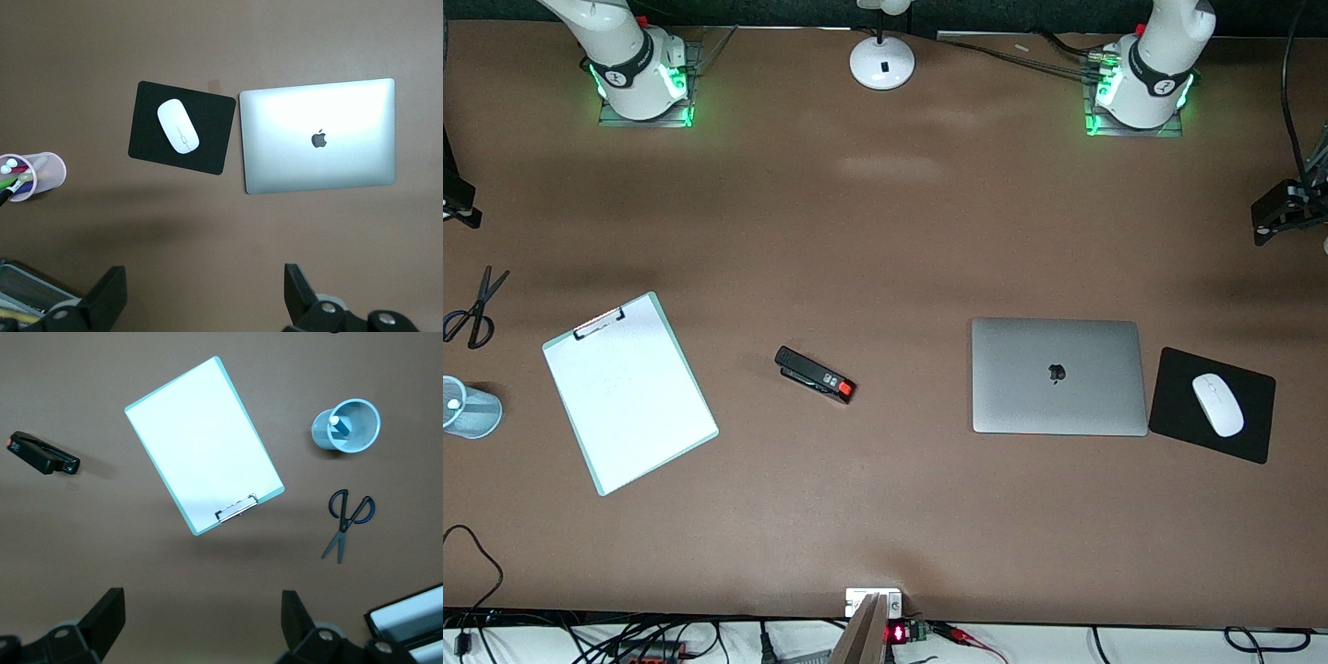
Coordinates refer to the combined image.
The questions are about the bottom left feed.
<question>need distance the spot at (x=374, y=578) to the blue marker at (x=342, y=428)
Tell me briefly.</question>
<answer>Around 34.2 cm, point to point.</answer>
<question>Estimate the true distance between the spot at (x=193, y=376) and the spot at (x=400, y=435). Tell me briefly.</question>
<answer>It comes to 43.8 cm.</answer>
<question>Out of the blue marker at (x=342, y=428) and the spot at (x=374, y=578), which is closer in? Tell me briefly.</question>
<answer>The nearer one is the blue marker at (x=342, y=428).</answer>
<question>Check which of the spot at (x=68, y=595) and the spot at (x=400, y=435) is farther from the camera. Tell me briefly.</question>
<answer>The spot at (x=68, y=595) lies farther out.</answer>
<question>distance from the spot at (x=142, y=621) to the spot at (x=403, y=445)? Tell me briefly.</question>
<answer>Roughly 69.6 cm.</answer>
